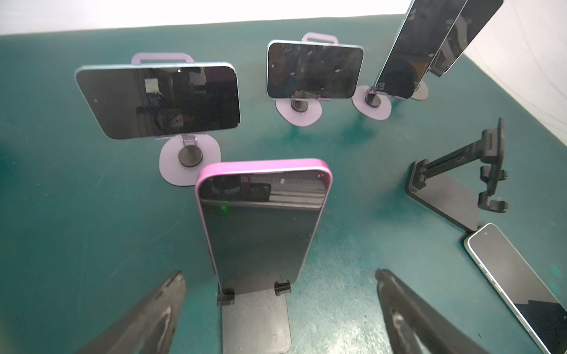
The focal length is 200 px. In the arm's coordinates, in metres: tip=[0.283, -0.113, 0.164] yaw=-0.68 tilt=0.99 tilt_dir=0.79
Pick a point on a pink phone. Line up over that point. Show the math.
Pink phone: pixel (260, 201)
Where the gripper would land: (261, 287)
Offset right in the image: about -0.010 m
Offset up in the image: about 0.038 m
Image right, in the arm's axes = (cos(yaw), sin(yaw)) = (cos(-0.68), sin(-0.68)) = (0.778, -0.629)
Image up, in the arm's axes = (-sin(yaw), cos(yaw)) = (0.629, 0.778)
Move = offset right * image right + offset up * image up = -0.010 * (0.778, -0.629) + 0.038 * (0.629, 0.778) = (0.016, 0.036) m
New position = tip + move = (0.283, -0.113) + (0.016, 0.036) = (0.299, -0.077) m
Length of the move = sqrt(0.016^2 + 0.036^2) = 0.039 m
Lined up before moving (within 0.02 m)? 0.039 >= 0.02, so no
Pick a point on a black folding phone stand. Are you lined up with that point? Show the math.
Black folding phone stand: pixel (430, 187)
Where the gripper would land: (261, 287)
Offset right in the image: about 0.279 m
Offset up in the image: about 0.134 m
Image right, in the arm's axes = (cos(yaw), sin(yaw)) = (cos(-0.68), sin(-0.68)) = (0.778, -0.629)
Image up, in the arm's axes = (-sin(yaw), cos(yaw)) = (0.629, 0.778)
Move = offset right * image right + offset up * image up = 0.279 * (0.778, -0.629) + 0.134 * (0.629, 0.778) = (0.301, -0.071) m
New position = tip + move = (0.283, -0.113) + (0.301, -0.071) = (0.584, -0.184) m
Length of the move = sqrt(0.301^2 + (-0.071)^2) = 0.309 m
Lined up (within 0.02 m)? 0.309 >= 0.02, so no
